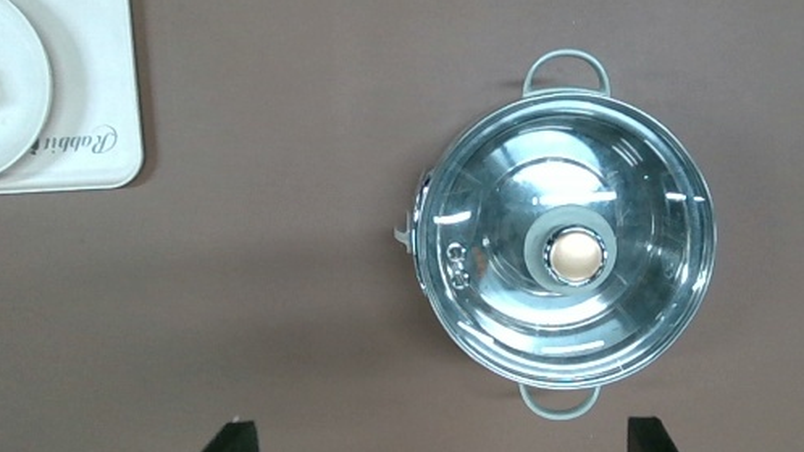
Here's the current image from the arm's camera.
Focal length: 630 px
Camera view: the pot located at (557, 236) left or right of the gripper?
Hmm, right.
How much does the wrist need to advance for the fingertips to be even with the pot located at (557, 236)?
Roughly 29.2 cm ahead of the tips.
